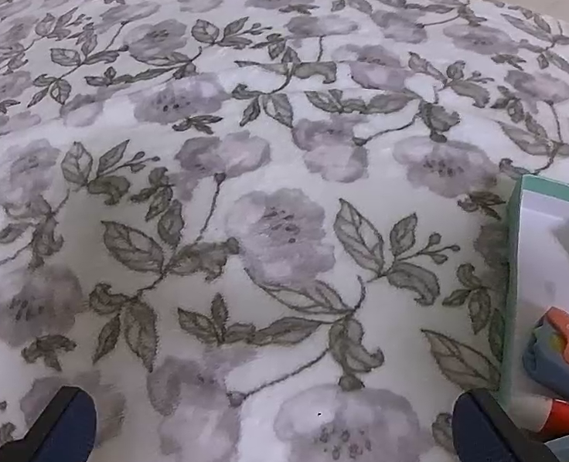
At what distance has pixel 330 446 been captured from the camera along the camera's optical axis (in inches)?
8.59

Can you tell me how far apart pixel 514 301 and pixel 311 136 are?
0.183 meters

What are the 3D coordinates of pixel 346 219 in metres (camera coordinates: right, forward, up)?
(0.039, 0.296, 0.007)

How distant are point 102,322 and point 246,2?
0.362 m

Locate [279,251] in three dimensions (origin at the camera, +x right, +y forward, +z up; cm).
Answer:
(-0.3, 28.4, -1.2)

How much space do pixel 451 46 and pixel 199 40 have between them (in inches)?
9.30

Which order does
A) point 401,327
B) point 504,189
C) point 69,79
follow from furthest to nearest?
point 69,79 → point 504,189 → point 401,327

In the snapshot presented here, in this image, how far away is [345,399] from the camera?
0.233 meters

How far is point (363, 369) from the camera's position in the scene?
0.241 meters

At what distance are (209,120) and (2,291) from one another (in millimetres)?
195

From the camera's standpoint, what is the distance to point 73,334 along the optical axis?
0.255m

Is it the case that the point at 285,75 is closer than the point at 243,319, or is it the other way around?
the point at 243,319

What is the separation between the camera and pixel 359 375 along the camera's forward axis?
0.239 m

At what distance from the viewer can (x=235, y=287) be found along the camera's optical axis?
0.271 metres

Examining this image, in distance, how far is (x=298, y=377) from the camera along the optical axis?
0.240 metres

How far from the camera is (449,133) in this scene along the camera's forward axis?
335mm

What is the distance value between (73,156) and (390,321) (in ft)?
0.850

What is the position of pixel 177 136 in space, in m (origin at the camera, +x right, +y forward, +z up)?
(-0.080, 0.345, 0.071)

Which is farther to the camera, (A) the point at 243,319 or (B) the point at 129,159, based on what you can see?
(B) the point at 129,159

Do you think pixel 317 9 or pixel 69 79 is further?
pixel 317 9

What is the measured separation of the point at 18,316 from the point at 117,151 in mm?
143

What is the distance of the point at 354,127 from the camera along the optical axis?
34.2 cm

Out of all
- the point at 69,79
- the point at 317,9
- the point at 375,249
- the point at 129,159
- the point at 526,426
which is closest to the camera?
the point at 526,426
